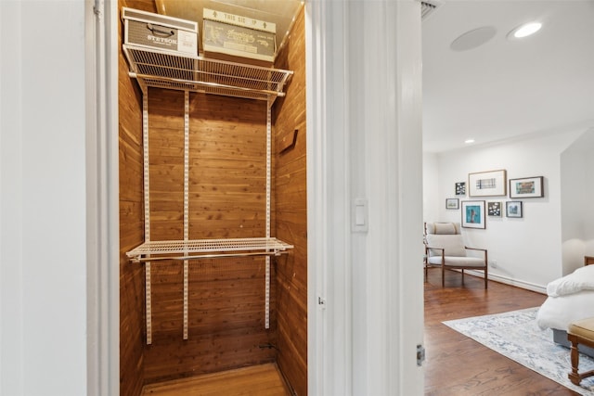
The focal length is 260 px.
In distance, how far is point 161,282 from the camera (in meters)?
1.80

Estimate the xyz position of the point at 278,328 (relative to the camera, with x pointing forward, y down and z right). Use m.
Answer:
(1.92, 0.98, -0.14)

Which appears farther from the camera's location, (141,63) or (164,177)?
(164,177)

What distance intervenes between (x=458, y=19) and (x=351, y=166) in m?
1.42

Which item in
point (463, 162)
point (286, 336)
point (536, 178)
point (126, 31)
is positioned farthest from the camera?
point (463, 162)

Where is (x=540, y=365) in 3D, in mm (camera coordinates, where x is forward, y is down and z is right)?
(2219, 1456, 2112)

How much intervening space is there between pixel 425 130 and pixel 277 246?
3.38 meters

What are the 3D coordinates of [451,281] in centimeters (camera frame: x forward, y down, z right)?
(460, 150, 278)

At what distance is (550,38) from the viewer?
178cm

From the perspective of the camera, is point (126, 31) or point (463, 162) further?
point (463, 162)

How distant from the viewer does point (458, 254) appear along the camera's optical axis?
4.70 m

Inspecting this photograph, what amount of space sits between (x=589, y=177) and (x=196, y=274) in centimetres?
560

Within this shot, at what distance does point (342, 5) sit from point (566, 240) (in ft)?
16.2

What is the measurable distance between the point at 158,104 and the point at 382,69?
162cm

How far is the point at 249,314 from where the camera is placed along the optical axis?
1.95 m

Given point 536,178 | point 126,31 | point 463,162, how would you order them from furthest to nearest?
point 463,162
point 536,178
point 126,31

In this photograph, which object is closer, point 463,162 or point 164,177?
point 164,177

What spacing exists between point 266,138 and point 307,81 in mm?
967

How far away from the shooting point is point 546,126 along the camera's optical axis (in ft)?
12.3

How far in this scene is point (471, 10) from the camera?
1487 millimetres

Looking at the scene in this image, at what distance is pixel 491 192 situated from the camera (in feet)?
15.3

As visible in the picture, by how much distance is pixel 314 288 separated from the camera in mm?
1043

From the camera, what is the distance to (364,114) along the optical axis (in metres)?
0.87
